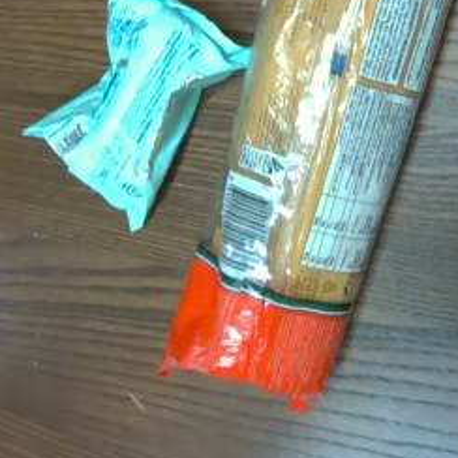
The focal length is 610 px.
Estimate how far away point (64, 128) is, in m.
0.325
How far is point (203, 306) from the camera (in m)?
0.279
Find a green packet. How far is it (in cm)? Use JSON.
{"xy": [115, 132], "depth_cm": 31.2}
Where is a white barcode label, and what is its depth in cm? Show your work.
Pixel: (250, 207)
Edges: (241, 277), (251, 180)
Size in pixels = sqrt((251 - 241)**2 + (277 - 180)**2) = 98 px
Actual size ~ 4.3 cm
Depth = focal length * actual size / size in pixels = 610 * 4.3 / 98 = 26.8 cm
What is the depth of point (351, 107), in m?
0.250
